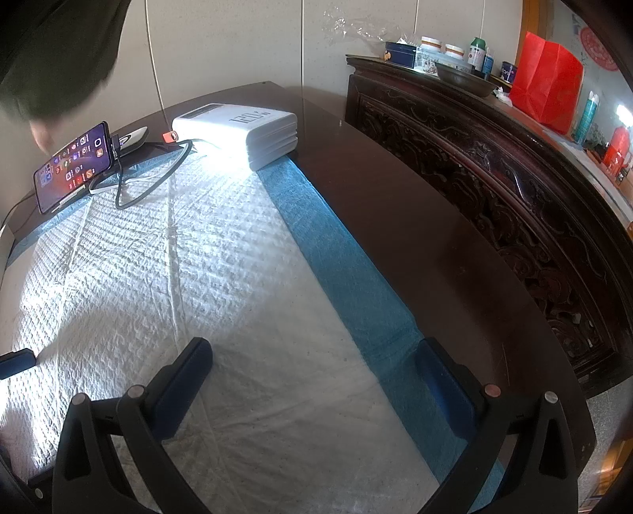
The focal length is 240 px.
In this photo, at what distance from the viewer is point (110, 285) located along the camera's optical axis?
128mm

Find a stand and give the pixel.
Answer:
(71, 197)

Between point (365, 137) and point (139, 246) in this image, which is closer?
point (139, 246)

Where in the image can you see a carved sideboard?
(514,166)

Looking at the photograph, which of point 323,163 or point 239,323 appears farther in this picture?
point 323,163

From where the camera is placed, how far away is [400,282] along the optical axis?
129 mm

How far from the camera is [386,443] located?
0.266 ft

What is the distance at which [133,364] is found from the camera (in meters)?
0.098

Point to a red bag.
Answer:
(548,81)

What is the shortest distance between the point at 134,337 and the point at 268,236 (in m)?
0.104

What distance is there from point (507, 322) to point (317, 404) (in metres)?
0.120

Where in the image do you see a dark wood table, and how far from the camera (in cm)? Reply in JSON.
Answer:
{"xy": [415, 237], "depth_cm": 15.0}

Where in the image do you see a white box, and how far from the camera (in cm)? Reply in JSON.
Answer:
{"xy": [241, 131], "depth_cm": 17.1}

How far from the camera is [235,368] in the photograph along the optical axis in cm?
10.2

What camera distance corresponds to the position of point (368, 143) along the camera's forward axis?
0.235 meters

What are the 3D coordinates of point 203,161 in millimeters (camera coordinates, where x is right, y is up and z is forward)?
(-116, 109, 219)

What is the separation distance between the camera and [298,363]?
10.5cm

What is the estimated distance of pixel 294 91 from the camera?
1.827 ft

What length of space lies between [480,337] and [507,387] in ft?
0.116

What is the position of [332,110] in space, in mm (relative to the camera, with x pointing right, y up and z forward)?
(57, 481, 645)

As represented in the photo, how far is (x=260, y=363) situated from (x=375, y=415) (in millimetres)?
57

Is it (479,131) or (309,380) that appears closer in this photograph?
(309,380)
